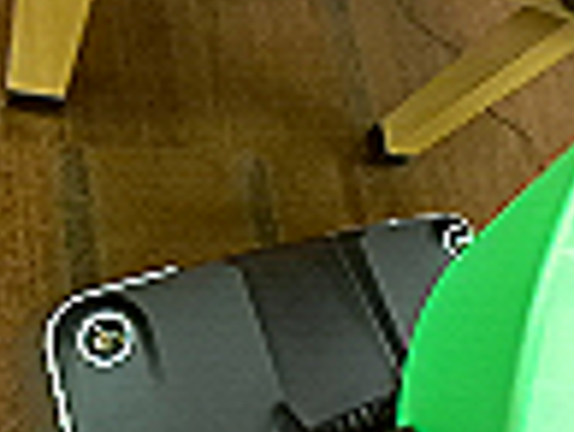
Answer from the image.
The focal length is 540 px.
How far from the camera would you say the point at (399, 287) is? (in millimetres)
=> about 760 mm
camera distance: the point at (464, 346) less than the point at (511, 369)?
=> nope
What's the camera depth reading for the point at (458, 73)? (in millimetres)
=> about 964 mm
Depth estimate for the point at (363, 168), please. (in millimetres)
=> about 1184 mm
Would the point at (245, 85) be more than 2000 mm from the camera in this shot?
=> nope
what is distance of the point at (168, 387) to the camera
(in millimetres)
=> about 587 mm
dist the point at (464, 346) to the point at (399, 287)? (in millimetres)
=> about 654 mm
